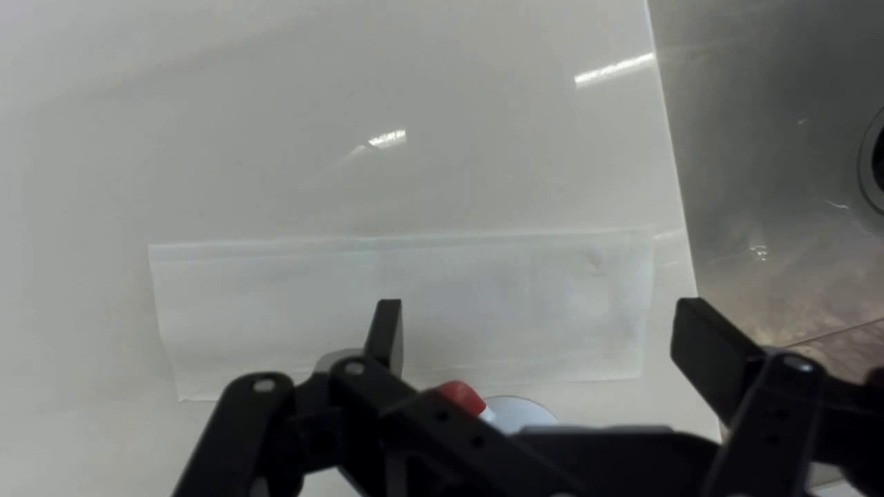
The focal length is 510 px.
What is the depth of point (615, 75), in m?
0.22
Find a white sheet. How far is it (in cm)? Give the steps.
Pixel: (526, 304)
Endpoints: (158, 323), (650, 299)
Span in the image = √((650 − 158)² + (323 − 299)²) = 493 px
Actual span ≈ 23.6 cm
Distance = focal length × actual span ÷ span in the image = 510 × 23.6 ÷ 493 = 24.4 cm
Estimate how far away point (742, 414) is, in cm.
9.1
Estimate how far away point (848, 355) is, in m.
0.44
